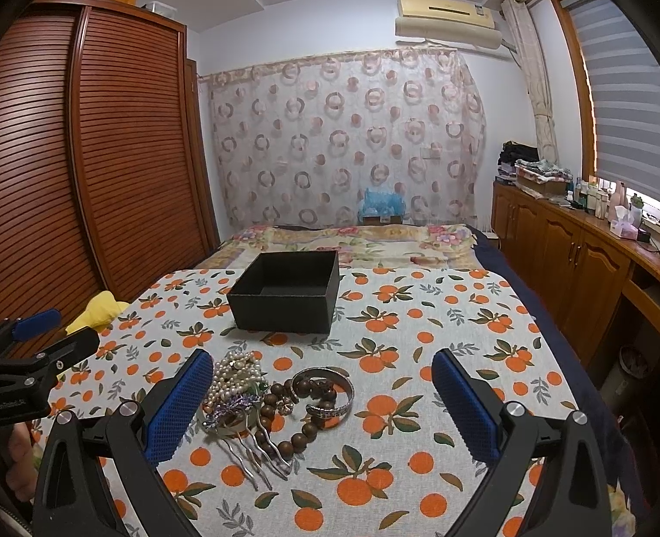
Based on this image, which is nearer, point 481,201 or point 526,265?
point 526,265

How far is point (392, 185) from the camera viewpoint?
2.077 meters

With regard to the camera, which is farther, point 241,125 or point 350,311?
point 241,125

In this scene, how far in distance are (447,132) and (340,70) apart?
3.207 feet

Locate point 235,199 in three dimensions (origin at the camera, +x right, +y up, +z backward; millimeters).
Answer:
(-857, 636, -2278)

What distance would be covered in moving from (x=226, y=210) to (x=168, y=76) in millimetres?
1506

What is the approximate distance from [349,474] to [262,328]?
0.217 m

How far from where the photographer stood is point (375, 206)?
2.083 metres

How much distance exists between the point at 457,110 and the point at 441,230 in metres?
1.145

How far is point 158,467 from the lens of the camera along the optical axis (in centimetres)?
15.6

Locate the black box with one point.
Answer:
[287,296]

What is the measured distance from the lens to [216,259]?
122.4 centimetres

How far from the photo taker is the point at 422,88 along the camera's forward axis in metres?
1.668

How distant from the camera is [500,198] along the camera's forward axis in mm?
1812

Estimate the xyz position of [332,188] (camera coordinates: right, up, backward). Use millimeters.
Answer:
(24, 663, -2151)

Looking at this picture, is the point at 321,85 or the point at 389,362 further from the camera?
the point at 321,85

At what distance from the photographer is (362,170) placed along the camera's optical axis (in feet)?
6.760

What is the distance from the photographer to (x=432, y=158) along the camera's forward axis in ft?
6.246
